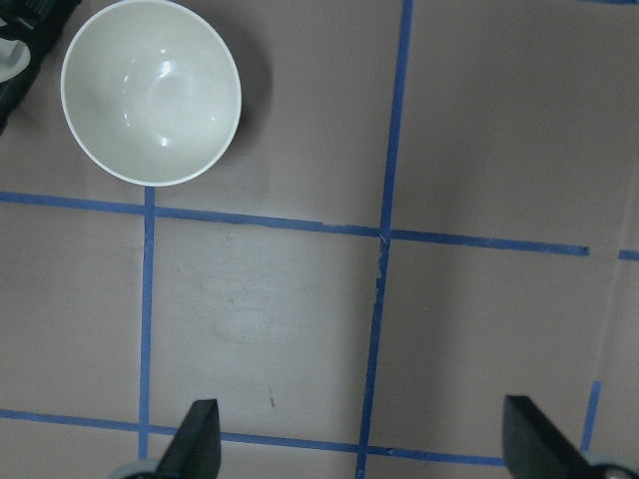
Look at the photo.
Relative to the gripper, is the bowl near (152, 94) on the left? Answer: yes
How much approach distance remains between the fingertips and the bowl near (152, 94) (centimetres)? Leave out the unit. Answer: 30.9
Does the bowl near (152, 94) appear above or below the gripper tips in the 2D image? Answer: above
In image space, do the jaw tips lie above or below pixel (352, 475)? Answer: above
